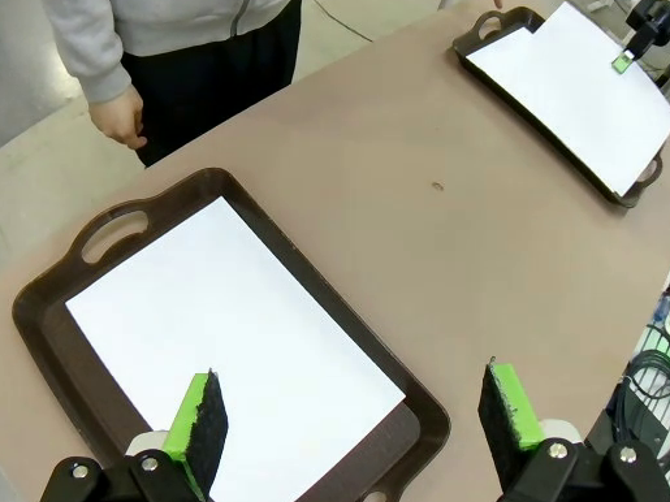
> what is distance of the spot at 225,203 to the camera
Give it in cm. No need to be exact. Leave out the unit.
51
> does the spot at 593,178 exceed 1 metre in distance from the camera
no
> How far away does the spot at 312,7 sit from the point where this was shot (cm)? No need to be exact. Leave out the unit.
204
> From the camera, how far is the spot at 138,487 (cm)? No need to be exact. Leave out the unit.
9
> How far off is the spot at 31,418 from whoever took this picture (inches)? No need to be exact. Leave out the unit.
15
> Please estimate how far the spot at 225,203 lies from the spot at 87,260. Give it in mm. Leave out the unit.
167
